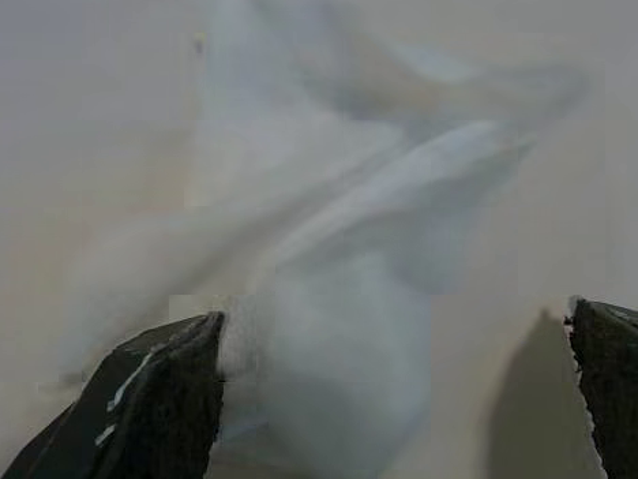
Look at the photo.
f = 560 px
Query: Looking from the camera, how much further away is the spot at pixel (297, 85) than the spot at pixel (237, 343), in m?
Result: 0.022
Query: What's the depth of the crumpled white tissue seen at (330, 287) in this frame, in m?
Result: 0.097
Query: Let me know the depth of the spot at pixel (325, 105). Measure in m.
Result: 0.117
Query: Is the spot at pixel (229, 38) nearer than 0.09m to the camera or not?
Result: No
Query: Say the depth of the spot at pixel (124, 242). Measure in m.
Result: 0.101
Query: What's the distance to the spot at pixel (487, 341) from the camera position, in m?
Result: 0.103
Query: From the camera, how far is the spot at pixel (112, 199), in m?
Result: 0.108
